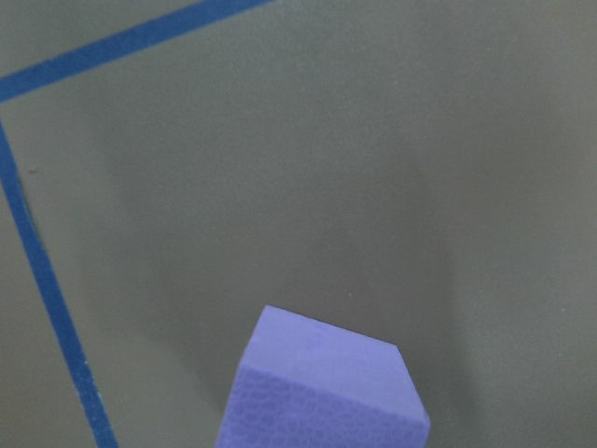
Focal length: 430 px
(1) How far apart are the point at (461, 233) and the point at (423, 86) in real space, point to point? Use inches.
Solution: 2.5
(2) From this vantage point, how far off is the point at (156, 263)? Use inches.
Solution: 7.5
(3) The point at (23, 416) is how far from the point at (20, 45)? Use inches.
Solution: 6.7
